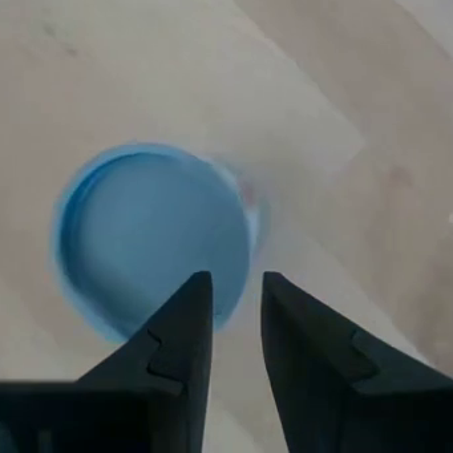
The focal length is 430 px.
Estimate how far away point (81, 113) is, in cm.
22.0
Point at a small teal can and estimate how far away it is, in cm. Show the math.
Pixel: (161, 211)
Edges: (54, 215), (247, 276)
Size in pixels = √((247 - 54)² + (276 - 215)²) = 202 px
Physical size ≈ 6.4 cm
Distance from the camera = focal length × physical size / size in pixels = 430 × 6.4 / 202 = 13.6 cm
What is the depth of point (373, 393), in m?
0.054
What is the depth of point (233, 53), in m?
0.200
